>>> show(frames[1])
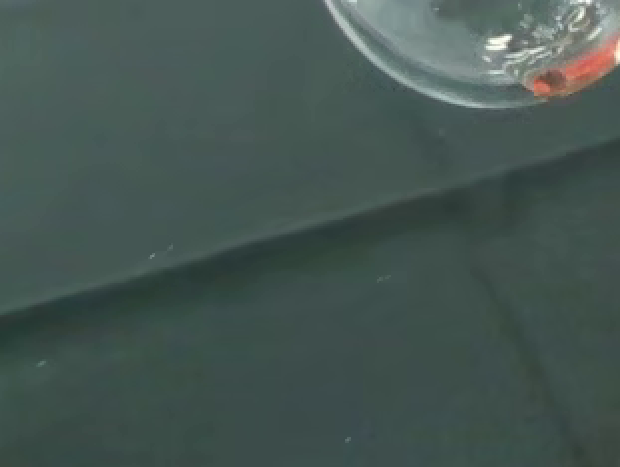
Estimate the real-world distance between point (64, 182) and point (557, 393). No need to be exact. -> 0.27 m
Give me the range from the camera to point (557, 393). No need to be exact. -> It's 0.40 m away.
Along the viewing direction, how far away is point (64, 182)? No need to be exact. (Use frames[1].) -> 0.57 m from the camera.
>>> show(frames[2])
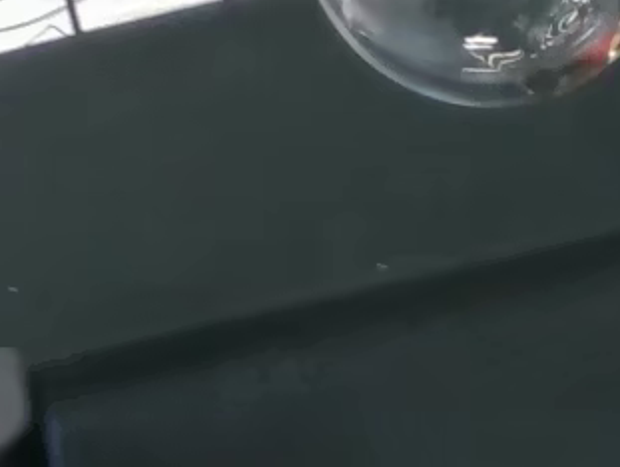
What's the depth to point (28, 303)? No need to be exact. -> Roughly 0.57 m.
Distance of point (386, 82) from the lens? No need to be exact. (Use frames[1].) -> Estimated at 0.58 m.
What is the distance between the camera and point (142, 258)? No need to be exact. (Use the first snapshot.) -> I'd estimate 0.51 m.
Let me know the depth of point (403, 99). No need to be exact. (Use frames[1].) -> About 0.57 m from the camera.
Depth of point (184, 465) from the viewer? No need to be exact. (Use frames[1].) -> That's 0.41 m.
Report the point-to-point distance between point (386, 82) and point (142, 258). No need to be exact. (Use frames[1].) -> 0.15 m
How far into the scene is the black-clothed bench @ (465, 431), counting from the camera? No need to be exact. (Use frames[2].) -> Looks like 0.45 m.
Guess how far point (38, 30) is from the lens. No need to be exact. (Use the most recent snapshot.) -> The depth is 2.64 m.
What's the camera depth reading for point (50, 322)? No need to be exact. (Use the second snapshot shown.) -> 0.55 m.
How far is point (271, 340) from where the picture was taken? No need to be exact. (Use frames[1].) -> Maybe 0.45 m.
